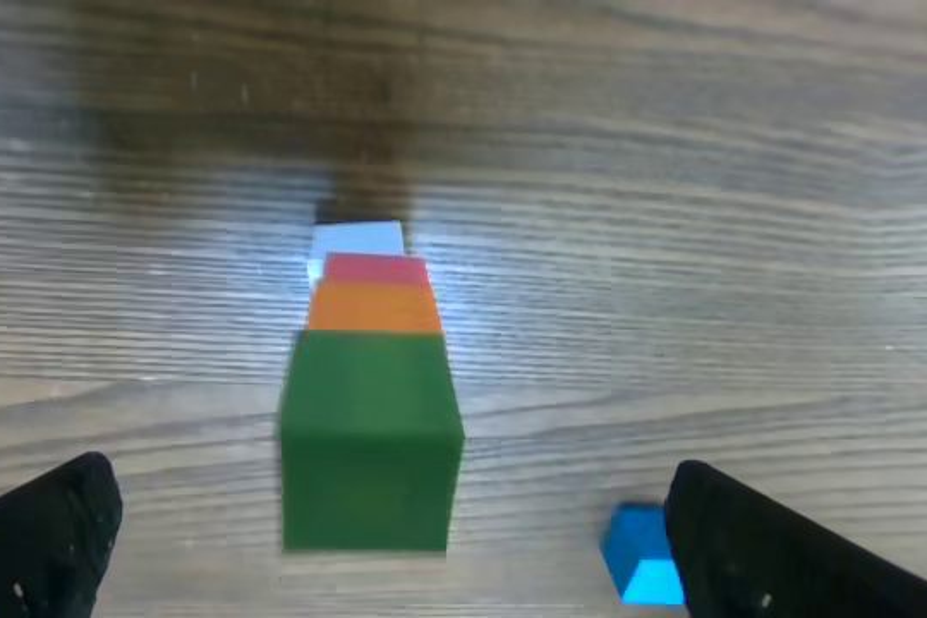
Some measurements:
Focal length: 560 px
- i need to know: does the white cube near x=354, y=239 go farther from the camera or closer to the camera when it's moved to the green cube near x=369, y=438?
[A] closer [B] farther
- A
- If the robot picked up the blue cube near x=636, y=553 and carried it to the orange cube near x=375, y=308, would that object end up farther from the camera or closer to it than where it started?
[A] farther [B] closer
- B
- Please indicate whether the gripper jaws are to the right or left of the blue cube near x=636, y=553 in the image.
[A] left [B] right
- A
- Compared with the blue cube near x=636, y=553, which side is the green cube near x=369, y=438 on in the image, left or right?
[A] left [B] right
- A
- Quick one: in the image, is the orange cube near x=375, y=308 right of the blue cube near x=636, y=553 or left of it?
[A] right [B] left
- B
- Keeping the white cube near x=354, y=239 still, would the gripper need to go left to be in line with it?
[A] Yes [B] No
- A
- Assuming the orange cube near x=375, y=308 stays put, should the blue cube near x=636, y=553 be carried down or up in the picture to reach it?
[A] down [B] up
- B
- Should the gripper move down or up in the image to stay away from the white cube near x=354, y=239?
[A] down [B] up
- A
